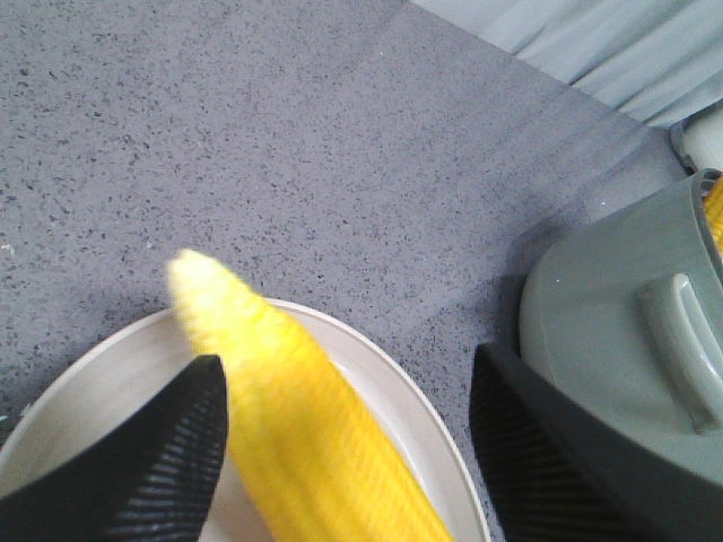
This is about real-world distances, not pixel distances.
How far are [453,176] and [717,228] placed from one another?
7.24 inches

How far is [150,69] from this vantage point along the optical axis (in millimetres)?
301

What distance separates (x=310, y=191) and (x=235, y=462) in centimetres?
18.0

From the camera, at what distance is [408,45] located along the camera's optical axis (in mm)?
505

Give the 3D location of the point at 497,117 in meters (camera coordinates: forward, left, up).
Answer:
(0.542, -0.148, 0.127)

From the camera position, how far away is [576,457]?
0.247 feet

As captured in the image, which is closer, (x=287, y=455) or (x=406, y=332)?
(x=287, y=455)

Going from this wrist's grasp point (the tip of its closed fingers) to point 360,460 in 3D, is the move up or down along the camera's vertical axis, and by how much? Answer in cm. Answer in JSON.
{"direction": "down", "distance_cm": 3.7}

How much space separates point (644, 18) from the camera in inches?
25.84

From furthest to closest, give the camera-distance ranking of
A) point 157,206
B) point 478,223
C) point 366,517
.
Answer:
point 478,223, point 157,206, point 366,517

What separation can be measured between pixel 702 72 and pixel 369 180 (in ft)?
2.137

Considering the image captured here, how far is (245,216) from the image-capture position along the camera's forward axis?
289 millimetres

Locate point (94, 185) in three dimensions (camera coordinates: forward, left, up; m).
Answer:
(0.247, 0.110, 0.028)

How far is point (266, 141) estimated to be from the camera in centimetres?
32.8

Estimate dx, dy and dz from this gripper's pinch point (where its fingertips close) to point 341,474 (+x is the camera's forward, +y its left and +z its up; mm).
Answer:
(54, 1, -40)

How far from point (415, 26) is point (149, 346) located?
436 mm

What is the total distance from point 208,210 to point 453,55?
0.369 meters

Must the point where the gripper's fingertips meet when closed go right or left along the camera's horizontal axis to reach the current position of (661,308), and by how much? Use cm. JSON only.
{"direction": "right", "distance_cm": 13.9}

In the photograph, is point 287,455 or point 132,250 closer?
point 287,455

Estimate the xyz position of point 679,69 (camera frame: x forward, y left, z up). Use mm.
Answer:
(759, -453, 244)

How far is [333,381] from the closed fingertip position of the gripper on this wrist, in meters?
0.072

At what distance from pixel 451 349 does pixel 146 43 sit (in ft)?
0.806

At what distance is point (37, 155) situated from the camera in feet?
0.781

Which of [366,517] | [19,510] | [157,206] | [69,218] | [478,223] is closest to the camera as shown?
[19,510]

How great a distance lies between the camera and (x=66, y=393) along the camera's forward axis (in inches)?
6.82

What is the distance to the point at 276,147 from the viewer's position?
330 millimetres

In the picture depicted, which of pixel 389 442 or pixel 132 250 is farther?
pixel 132 250
